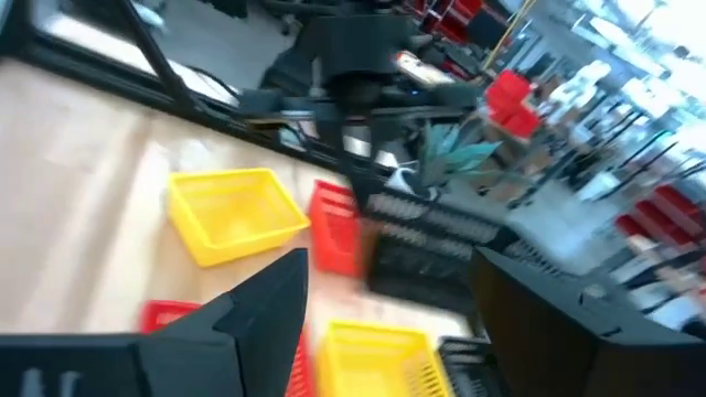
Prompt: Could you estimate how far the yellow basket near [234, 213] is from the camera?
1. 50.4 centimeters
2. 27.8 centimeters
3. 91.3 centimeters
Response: 1.

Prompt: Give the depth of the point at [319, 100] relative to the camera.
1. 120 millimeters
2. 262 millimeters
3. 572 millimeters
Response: 2.

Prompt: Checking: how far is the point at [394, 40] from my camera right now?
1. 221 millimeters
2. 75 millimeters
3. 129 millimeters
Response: 1.

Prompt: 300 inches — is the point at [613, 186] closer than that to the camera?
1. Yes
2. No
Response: 1.

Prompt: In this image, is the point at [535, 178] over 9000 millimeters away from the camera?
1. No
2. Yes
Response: 1.

